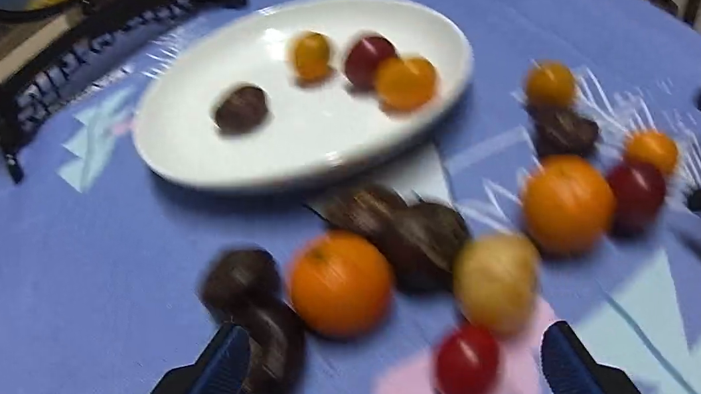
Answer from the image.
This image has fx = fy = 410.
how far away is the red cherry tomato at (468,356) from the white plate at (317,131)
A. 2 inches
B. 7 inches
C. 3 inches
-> B
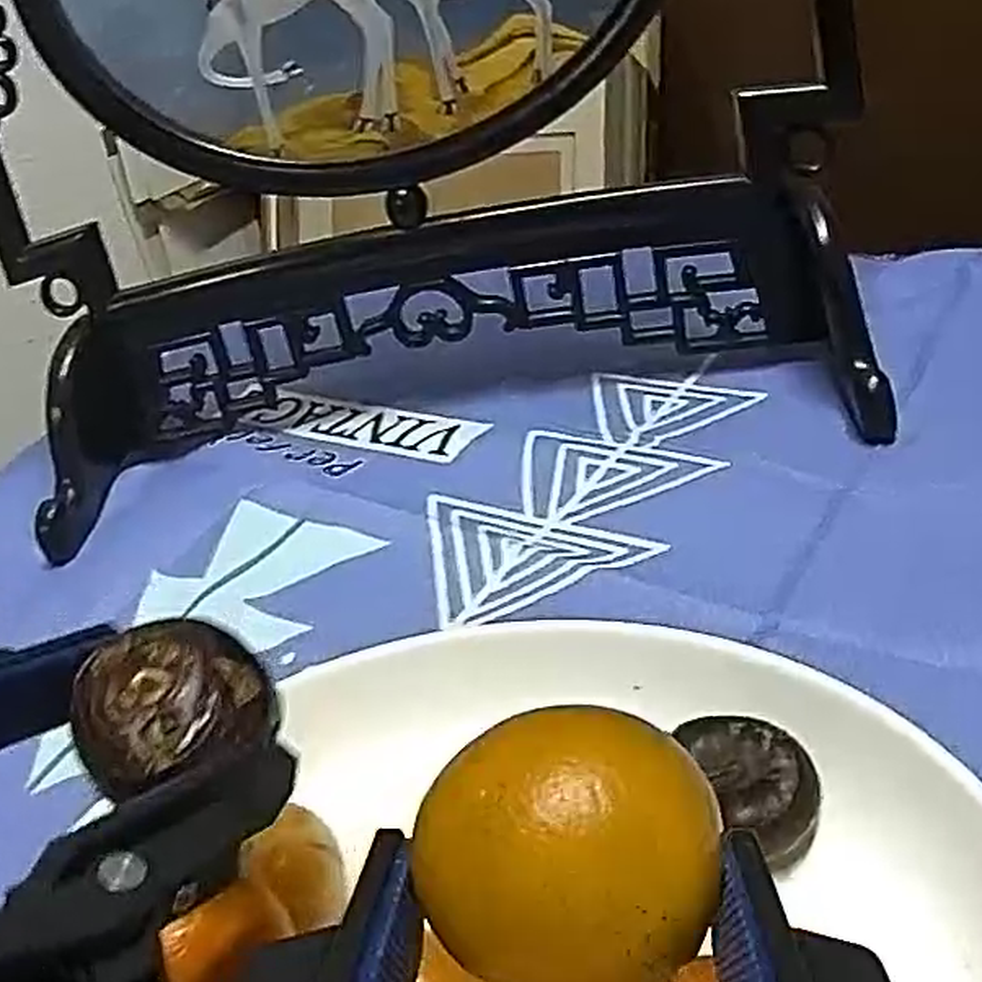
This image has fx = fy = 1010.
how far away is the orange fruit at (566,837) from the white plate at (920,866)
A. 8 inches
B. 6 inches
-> B
